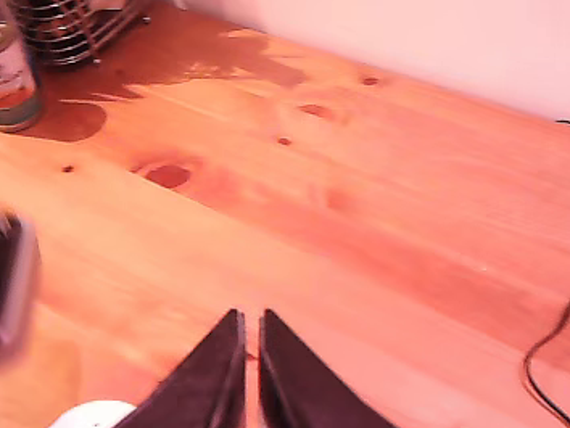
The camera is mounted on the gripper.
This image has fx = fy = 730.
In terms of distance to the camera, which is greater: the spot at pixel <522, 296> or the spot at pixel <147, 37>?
The spot at pixel <147, 37>.
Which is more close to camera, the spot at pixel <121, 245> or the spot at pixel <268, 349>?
The spot at pixel <268, 349>.
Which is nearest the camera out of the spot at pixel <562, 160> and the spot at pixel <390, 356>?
The spot at pixel <390, 356>.
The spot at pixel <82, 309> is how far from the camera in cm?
53.4 cm.
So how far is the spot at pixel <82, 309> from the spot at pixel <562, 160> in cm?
39.8 cm.
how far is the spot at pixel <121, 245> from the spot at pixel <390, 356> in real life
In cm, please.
22.4 cm.
